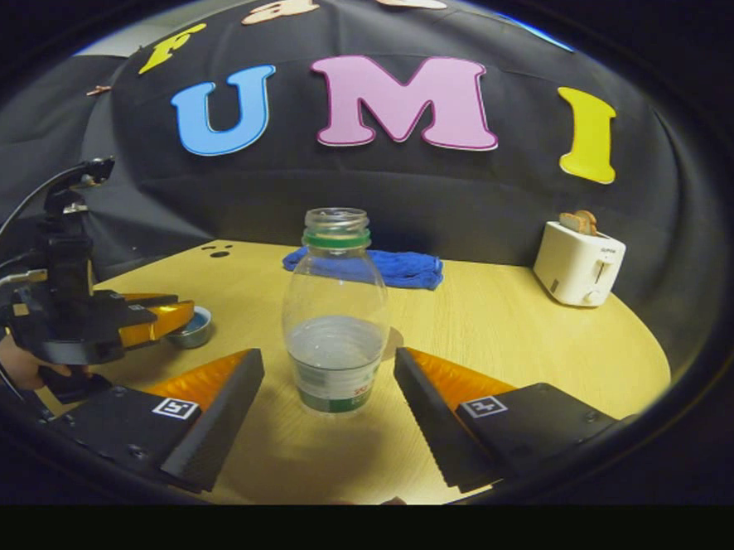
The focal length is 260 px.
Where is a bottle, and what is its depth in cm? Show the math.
Location: (336, 312)
Endpoints: (283, 310), (388, 310)
Size in pixels = 388 - 283 = 105 px
True size ≈ 5.9 cm
Depth = focal length · true size / size in pixels = 260 · 5.9 / 105 = 14.6 cm
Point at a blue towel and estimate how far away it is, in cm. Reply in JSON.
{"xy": [410, 269], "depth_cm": 45.6}
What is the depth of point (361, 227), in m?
0.128
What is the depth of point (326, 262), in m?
0.130
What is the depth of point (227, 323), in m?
0.333
